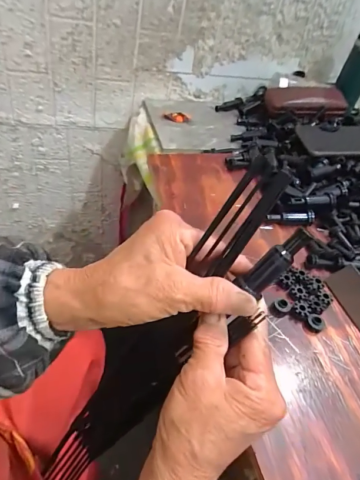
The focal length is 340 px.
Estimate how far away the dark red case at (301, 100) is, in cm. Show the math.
Endpoints: (264, 103), (346, 100)
Physical size ≈ 15.9 cm
Size in the image = √((346 − 264)² + (103 − 100)²) = 82 px
Depth = focal length × physical size / size in the image = 340 × 15.9 / 82 = 65.9 cm
